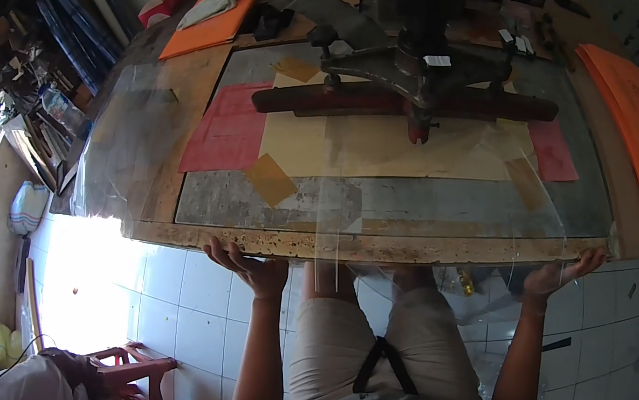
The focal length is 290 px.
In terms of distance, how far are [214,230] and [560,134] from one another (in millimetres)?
613

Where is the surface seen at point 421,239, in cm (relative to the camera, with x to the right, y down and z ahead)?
(13.4, 5.1, 35.9)

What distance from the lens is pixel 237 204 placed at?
418 mm

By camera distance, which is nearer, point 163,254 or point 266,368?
point 266,368

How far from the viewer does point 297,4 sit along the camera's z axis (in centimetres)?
38.6

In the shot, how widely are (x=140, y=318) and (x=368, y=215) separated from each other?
5.073 ft

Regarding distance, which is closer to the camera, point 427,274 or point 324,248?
point 324,248

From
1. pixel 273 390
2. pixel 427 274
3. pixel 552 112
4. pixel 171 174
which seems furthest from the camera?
pixel 427 274

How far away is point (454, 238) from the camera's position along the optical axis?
35.0 centimetres

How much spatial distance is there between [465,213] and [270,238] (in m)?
0.270

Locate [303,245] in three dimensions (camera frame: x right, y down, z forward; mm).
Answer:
(-22, 61, 382)

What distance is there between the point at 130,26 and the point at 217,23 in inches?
62.69

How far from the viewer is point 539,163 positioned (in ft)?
1.161

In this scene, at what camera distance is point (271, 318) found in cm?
47.5

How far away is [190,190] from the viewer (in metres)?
0.443

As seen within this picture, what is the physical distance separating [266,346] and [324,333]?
0.448 ft

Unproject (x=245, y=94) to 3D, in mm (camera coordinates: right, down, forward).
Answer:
(-141, -198, 503)

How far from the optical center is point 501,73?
0.299 metres

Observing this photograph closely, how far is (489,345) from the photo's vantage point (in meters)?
0.978

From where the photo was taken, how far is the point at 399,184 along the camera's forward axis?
386 millimetres

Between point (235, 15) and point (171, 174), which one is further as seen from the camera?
point (235, 15)

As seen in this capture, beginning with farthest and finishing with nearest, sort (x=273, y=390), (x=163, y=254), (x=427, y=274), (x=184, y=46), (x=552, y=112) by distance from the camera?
(x=163, y=254), (x=427, y=274), (x=184, y=46), (x=273, y=390), (x=552, y=112)

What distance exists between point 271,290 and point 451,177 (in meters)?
0.344
